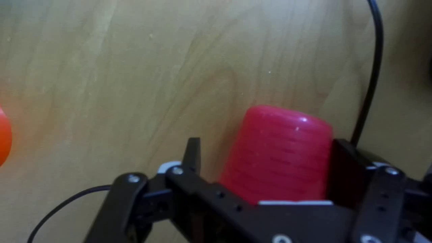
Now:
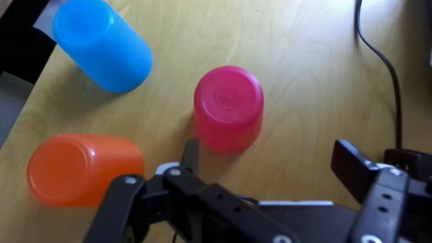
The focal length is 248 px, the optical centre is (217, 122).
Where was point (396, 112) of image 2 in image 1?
[366, 92]
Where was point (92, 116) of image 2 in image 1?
out of view
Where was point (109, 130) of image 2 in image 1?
out of view
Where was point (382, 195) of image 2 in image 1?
on the gripper
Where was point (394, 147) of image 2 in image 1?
[348, 138]
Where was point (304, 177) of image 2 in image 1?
[223, 164]
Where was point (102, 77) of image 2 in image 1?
out of view
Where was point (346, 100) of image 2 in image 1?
[302, 65]
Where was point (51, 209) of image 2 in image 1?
out of view
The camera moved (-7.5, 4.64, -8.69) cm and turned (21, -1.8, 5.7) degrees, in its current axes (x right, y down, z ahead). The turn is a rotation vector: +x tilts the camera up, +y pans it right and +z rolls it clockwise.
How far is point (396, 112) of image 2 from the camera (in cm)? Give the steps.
In image 1: (366, 92)
Lens distortion: small
With the camera's turn undone = (366, 92) rotated by (-21, 1.8, -5.7) degrees = (380, 169)
Disparity in y = 169 - 112 = 57 px
Pixels from centre = 169 - 122 = 47 px
Depth = (focal length * move down - pixels from centre * move ahead) / disparity = (248 * 4.64 - 47 * (-8.69)) / 57 = (1150.72 - (-408.43)) / 57 = 1559.15 / 57 = 27.4 cm
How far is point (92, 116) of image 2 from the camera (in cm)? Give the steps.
In image 1: out of view, so can't triangulate
Estimated depth: about 28.7 cm
